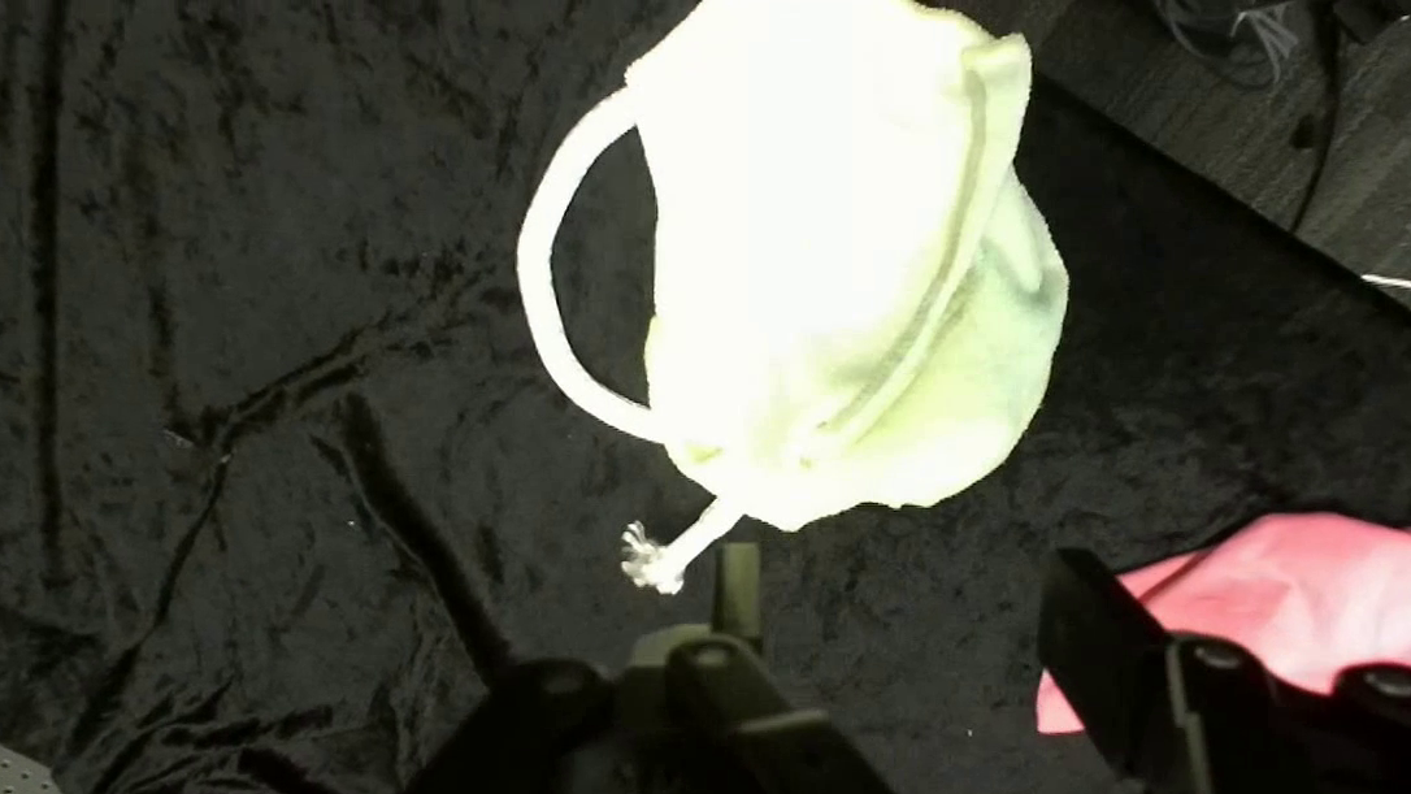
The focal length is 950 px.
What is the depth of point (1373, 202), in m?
1.14
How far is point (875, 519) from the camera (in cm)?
43.8
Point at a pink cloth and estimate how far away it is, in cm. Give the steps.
Location: (1336, 593)
Opposite edges: (1335, 676), (1362, 521)
Apparent size = √((1362 − 1335)² + (676 − 521)²) = 157 px
Actual size ≈ 6.8 cm
Depth = focal length × actual size ÷ apparent size = 950 × 6.8 ÷ 157 = 41.1 cm
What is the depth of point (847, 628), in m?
0.46
